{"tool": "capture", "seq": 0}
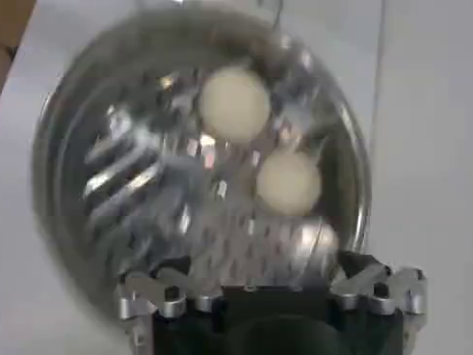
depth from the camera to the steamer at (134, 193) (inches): 11.8
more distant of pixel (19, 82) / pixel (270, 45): pixel (19, 82)
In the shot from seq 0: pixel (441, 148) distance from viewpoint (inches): 19.0
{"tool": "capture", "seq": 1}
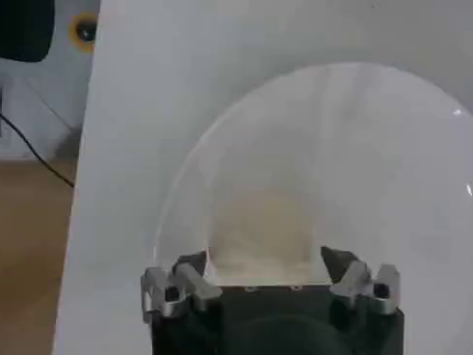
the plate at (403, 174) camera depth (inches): 10.1
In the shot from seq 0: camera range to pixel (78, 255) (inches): 10.4
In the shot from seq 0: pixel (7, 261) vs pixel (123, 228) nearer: pixel (123, 228)
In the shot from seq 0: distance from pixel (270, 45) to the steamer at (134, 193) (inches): 7.7
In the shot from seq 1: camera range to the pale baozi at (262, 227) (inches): 9.6
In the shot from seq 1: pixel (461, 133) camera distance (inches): 9.7
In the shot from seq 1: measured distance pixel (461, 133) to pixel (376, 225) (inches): 4.0
